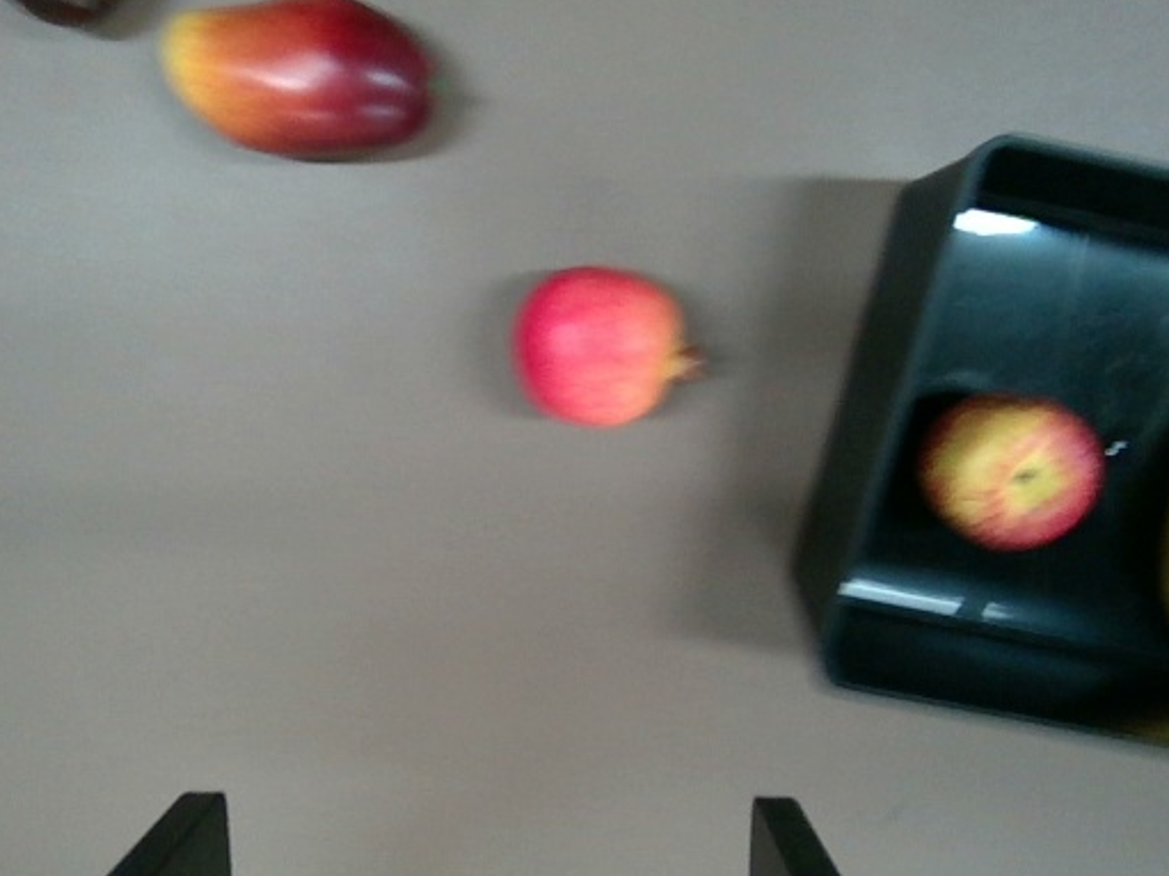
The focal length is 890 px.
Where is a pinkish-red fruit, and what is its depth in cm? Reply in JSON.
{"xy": [600, 351], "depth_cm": 39.7}
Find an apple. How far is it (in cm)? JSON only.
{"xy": [1012, 465], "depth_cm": 40.8}
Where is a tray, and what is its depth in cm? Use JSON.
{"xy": [1083, 280], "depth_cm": 44.9}
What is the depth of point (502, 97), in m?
0.43
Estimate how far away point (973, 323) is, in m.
0.46
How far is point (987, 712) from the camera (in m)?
0.41
